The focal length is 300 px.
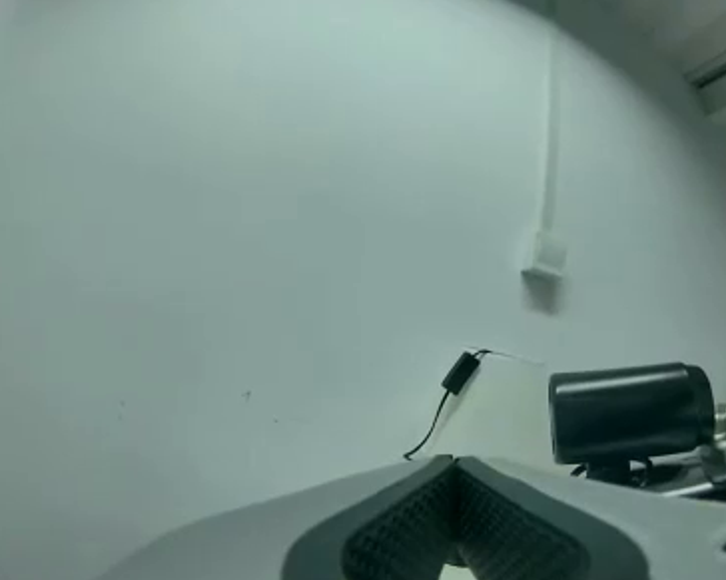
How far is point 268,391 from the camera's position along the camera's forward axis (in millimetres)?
527

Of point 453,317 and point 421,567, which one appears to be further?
point 453,317

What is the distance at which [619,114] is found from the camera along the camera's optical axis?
674mm

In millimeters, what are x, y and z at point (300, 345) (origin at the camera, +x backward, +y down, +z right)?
(-540, 96, -112)

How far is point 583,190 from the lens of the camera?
0.62m

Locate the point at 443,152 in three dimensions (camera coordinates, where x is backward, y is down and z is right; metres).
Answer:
(-0.602, -0.297, 0.158)

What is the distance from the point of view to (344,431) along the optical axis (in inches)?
20.64

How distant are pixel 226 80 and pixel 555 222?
0.80 meters

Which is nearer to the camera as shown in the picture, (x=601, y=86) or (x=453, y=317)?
(x=453, y=317)

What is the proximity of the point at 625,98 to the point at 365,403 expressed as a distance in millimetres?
1245

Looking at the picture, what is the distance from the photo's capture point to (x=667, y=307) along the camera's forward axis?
0.60 metres

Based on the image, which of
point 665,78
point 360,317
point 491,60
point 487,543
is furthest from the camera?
point 665,78

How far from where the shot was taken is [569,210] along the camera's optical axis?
61.0 cm

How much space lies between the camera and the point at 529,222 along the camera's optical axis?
1.956ft

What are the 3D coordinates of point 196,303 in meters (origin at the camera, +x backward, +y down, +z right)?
(-0.539, 0.021, -0.298)

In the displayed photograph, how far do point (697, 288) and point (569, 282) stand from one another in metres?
0.65

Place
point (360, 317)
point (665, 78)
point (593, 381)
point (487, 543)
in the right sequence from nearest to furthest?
point (487, 543) → point (593, 381) → point (360, 317) → point (665, 78)

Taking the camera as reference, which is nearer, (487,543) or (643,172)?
(487,543)

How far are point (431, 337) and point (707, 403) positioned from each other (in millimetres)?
457

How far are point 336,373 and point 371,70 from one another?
2.114 feet

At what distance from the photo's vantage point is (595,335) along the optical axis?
0.57 m

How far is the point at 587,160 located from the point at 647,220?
282mm

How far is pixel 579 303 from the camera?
0.58m
